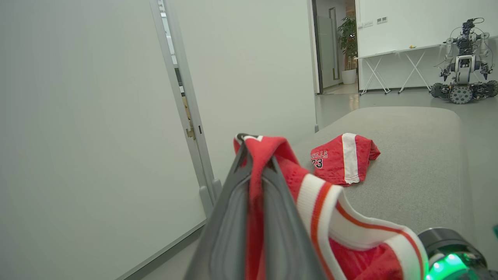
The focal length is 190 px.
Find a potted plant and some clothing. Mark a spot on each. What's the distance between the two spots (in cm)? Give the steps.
Potted plant: pixel (348, 43), depth ≈ 451.4 cm
Clothing: pixel (341, 156), depth ≈ 48.5 cm
Gap across the image ≈ 310.5 cm
Depth gap = 451.4 - 48.5 = 402.9 cm
Total distance = sqrt(gap across the image^2 + depth gap^2) = sqrt(310.5^2 + 402.9^2) = 508.7 cm
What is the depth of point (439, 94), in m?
2.359
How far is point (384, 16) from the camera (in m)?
3.033
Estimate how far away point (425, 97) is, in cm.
266.3
